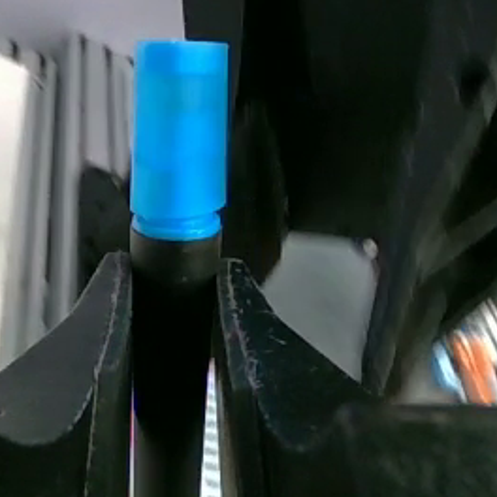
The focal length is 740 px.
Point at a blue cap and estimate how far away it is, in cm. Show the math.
Pixel: (179, 144)
Endpoints: (179, 42), (179, 240)
Span in pixels = 240 - 42 = 198 px
Real span ≈ 3.5 cm
Depth = focal length × real span / span in pixels = 740 × 3.5 / 198 = 13.1 cm
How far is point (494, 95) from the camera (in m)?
0.169
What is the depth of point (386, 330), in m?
0.157
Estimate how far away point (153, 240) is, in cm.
13.2
